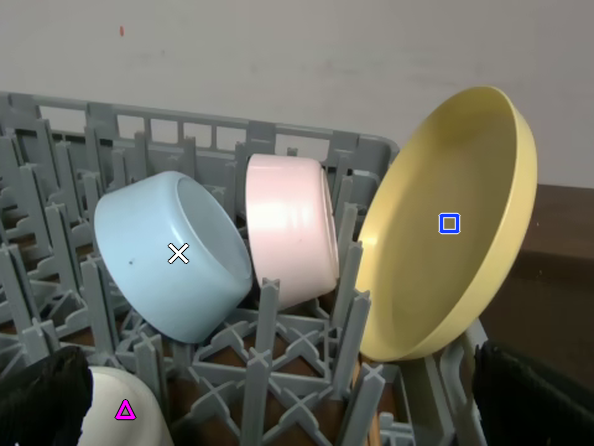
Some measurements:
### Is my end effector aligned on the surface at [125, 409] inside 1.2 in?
No

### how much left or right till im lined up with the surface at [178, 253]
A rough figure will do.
Left: 2 in

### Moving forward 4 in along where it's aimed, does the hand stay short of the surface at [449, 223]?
Yes

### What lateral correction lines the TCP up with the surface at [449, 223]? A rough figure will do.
Right: 5 in

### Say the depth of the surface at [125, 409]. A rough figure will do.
5 in

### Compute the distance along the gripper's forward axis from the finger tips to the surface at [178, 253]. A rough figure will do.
5 in

